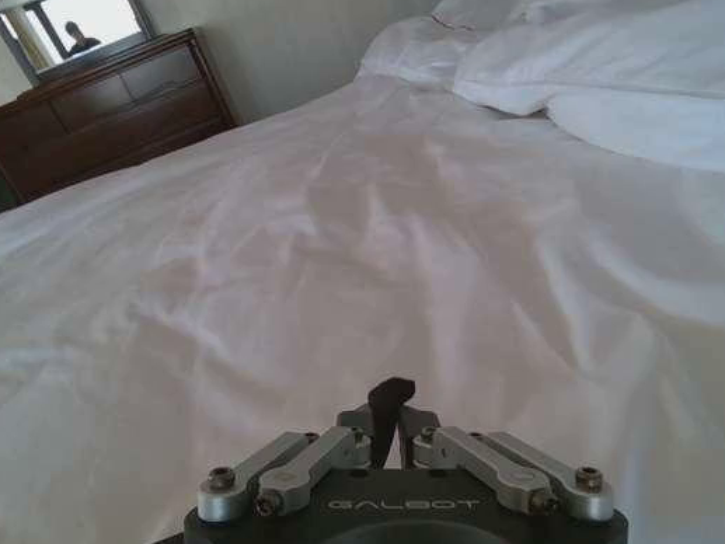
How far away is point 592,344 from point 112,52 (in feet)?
10.580

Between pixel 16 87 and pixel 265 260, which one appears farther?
pixel 16 87

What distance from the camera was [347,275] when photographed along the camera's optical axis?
0.489m

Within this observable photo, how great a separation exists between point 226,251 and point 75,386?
0.209 m

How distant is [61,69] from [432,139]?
2.916 m

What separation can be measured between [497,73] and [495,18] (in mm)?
460

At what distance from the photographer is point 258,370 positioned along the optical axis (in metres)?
0.417

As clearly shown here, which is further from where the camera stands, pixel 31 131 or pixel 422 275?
pixel 31 131

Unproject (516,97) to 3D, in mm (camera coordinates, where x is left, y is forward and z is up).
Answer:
(-188, 678, 213)

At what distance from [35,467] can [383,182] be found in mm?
432

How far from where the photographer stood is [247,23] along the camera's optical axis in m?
3.039

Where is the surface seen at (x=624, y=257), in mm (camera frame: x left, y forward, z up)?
(-176, 369, 10)

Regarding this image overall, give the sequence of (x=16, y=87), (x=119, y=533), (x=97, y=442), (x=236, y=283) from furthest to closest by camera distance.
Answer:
(x=16, y=87), (x=236, y=283), (x=97, y=442), (x=119, y=533)

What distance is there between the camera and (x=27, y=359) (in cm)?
54.9

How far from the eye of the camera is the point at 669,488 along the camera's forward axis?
0.214 meters

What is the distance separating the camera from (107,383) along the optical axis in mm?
464

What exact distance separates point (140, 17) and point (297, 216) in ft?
9.280

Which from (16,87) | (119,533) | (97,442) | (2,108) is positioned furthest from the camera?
(16,87)

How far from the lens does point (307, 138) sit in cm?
93.0

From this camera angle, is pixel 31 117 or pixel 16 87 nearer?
pixel 31 117

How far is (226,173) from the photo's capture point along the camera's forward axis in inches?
36.06

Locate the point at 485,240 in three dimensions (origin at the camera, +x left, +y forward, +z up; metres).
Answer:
(-0.103, 0.461, 0.026)

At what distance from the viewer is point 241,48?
3084 mm
